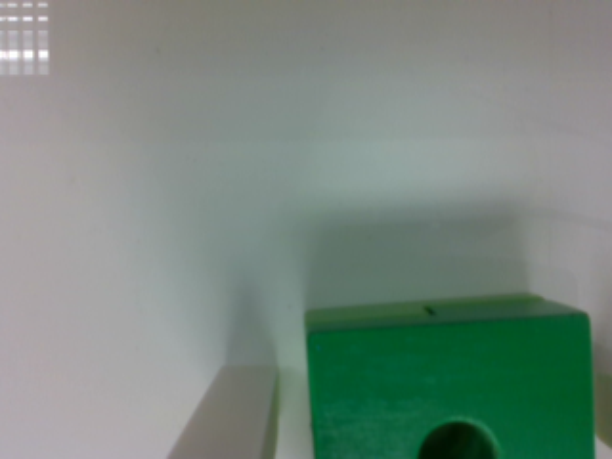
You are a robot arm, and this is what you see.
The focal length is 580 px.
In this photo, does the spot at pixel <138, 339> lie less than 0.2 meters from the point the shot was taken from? yes
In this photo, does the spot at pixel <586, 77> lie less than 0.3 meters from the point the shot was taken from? yes
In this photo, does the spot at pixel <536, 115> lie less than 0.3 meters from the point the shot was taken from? yes
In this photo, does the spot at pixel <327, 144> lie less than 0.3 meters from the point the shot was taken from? yes
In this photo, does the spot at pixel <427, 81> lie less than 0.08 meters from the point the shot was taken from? no
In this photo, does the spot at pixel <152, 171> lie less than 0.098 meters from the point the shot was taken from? no
